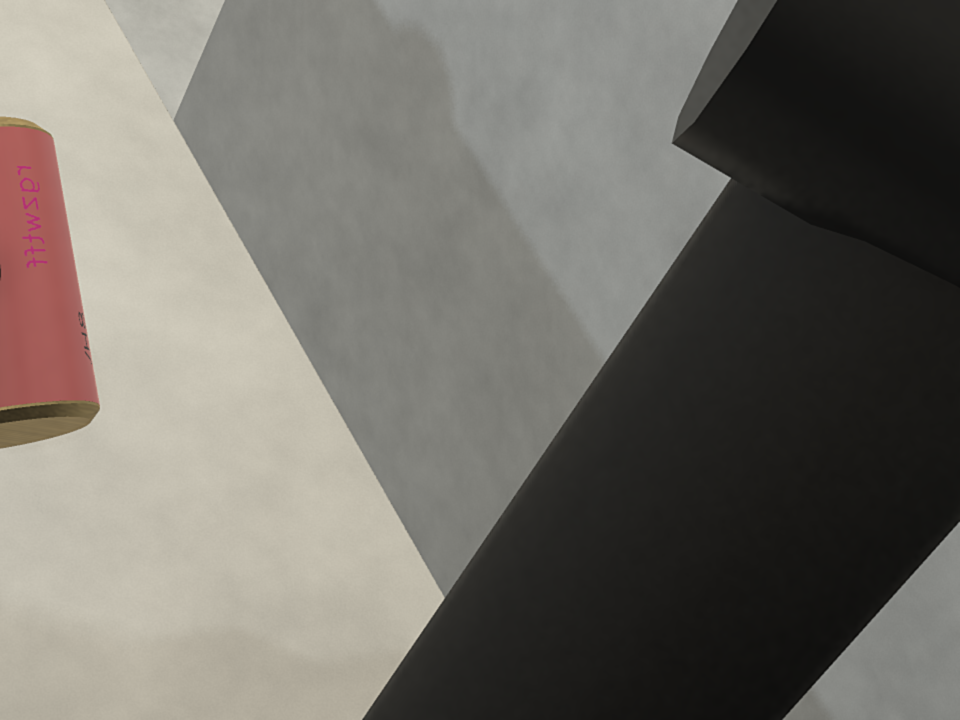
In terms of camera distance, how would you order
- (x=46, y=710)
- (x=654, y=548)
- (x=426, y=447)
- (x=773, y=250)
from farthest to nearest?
(x=426, y=447) → (x=46, y=710) → (x=654, y=548) → (x=773, y=250)

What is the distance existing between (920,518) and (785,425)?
38 millimetres

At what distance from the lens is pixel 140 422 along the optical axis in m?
1.062

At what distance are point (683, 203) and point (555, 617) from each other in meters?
0.926

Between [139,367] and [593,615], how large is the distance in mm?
603

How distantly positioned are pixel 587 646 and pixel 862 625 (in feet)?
0.201

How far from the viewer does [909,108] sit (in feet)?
1.297

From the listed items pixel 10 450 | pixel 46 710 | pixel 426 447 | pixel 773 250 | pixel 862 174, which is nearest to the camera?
pixel 862 174

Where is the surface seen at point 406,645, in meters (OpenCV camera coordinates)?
(-0.033, 0.127, 1.043)

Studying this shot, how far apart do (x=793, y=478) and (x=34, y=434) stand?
451 millimetres

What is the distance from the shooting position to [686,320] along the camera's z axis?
0.475 metres

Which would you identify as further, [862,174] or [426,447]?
[426,447]

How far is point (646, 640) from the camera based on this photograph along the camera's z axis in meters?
0.504

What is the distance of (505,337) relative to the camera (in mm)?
1595

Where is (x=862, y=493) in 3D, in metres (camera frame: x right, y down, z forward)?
(0.076, 0.026, 0.465)

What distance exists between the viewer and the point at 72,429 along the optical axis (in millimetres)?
863

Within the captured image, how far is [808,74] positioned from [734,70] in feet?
0.044

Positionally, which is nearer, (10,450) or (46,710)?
(46,710)

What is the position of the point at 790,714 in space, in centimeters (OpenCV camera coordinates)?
(18.9, 21.6, 143.0)

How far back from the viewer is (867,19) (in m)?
0.390

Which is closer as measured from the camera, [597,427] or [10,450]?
[597,427]

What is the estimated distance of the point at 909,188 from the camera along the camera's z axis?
407 millimetres

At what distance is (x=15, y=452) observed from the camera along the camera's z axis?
1.025m
